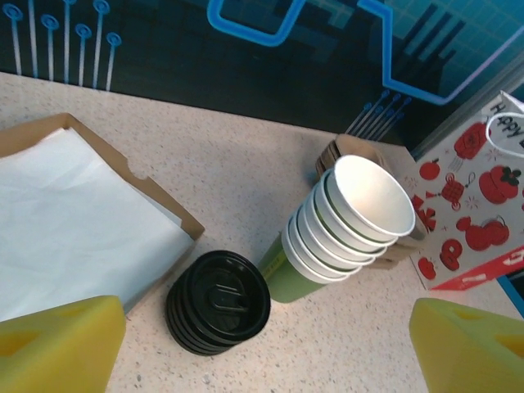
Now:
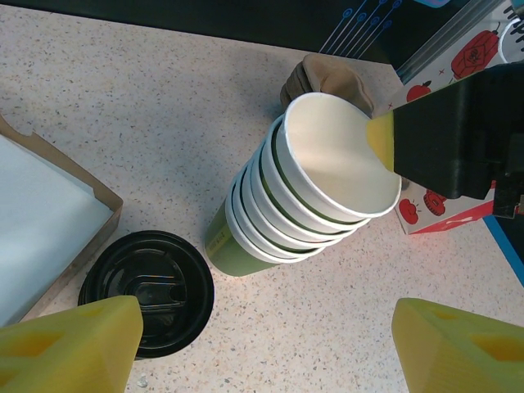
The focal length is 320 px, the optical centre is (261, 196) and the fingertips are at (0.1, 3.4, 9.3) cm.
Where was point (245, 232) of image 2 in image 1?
[298, 252]
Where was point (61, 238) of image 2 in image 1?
[156, 254]
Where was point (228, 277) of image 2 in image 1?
[274, 304]
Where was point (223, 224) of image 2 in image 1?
[278, 252]
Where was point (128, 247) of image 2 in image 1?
[209, 261]
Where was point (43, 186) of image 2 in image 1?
[146, 216]
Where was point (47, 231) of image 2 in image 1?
[146, 248]
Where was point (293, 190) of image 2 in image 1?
[340, 215]
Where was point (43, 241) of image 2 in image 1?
[144, 255]
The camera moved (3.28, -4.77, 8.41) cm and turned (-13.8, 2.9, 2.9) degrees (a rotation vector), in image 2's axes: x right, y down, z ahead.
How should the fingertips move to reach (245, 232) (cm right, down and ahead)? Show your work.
Same point in image 1: (298, 252)
Lens distortion: small
Without the rotation = (298, 252) rotated by (13.8, -2.9, -2.9) degrees = (282, 173)
Parallax in y = 173 - 232 = -59 px
Pixels from centre = 173 - 196 = -23 px
Depth = (focal length × move down - pixels from centre × move ahead) / parallax = (320 × (-4.77) - (-23) × 8.41) / (-59) = (-1526.4 - (-193.43)) / (-59) = -1332.97 / (-59) = 22.6 cm
Right of the camera = (x - centre x) × depth / focal length = (245 - 261) × 22.6 / 320 = -1.1 cm
Down from the camera = (y - centre y) × depth / focal length = (232 - 196) × 22.6 / 320 = 2.5 cm
Offset = (right, down, depth) - fingertips = (-1.1, 2.5, 22.6) - (0.1, 3.4, 9.3) = (-1.2, -0.9, 13.3) cm
Between the fingers? no
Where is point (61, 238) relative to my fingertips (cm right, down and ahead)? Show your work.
Same point in image 1: (156, 254)
Lens distortion: small
Without the rotation = (156, 254) rotated by (13.8, -2.9, -2.9) degrees = (141, 182)
Parallax in x = 141 - 61 = 80 px
Pixels from centre = 141 - 261 = -120 px
Depth = (focal length × move right - pixels from centre × move ahead) / parallax = (320 × 3.28 - (-120) × 8.41) / 80 = (1049.6 - (-1009.2)) / 80 = 2058.8 / 80 = 25.7 cm
Right of the camera ≈ -16.2 cm
Down from the camera ≈ 3.5 cm
Offset = (right, down, depth) - fingertips = (-16.2, 3.5, 25.7) - (0.1, 3.4, 9.3) = (-16.3, 0.1, 16.4) cm
Between the fingers? no
